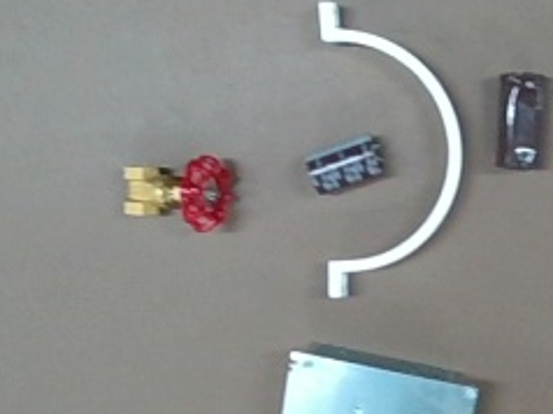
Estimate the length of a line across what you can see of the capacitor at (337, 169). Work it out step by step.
True size: about 5.3 cm
Endpoints: (310, 181), (383, 151)
Apparent size = sqrt((383 - 310)^2 + (181 - 151)^2) = 79 px
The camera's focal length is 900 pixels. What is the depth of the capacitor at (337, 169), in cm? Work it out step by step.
Distance from the camera = focal length * true size / apparent size = 900 * 5.3 / 79 = 60.4 cm
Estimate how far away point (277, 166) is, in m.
0.634
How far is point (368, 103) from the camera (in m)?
0.621
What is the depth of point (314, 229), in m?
0.640
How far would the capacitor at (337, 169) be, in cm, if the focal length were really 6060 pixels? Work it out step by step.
Distance from the camera = focal length * true size / apparent size = 6060 * 5.3 / 79 = 406.6 cm
